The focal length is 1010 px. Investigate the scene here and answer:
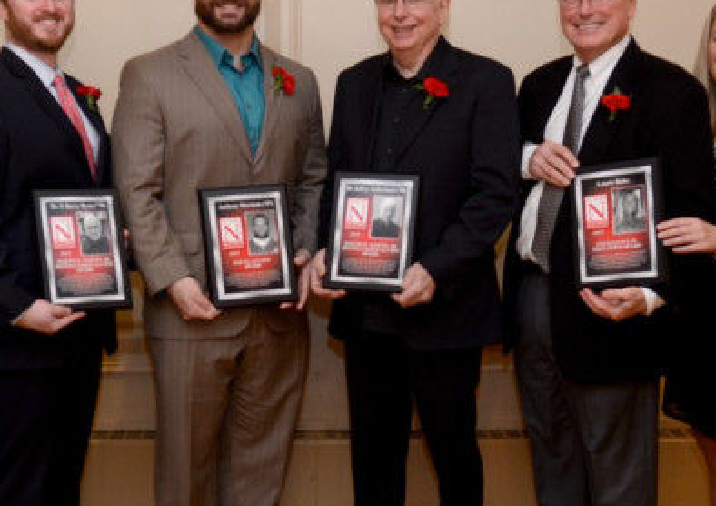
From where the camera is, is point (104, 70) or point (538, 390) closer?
point (538, 390)

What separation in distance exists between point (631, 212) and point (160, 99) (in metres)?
1.23

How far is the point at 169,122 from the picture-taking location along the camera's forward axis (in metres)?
2.65

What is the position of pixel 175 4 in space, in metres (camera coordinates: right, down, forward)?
(-0.62, -0.84, 3.45)

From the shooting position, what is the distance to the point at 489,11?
3.51 m

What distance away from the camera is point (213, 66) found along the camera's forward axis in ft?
8.84

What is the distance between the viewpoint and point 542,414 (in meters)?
2.86

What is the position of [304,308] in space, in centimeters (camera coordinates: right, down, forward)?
(-16, 16, 291)

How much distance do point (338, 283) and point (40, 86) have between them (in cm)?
91

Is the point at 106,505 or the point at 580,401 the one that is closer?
the point at 580,401

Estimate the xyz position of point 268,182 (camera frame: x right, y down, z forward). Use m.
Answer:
(-0.25, -0.19, 2.75)

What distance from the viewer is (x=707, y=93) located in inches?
107

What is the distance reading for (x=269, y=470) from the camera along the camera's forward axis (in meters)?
2.91

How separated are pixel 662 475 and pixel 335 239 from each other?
1.63 m

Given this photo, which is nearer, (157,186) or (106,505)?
(157,186)

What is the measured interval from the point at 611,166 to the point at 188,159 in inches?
42.4

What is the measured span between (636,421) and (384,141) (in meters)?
0.98

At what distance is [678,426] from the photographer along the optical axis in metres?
3.59

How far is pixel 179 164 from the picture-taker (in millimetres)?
2671

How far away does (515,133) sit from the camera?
8.87 feet

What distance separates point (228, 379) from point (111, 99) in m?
1.24
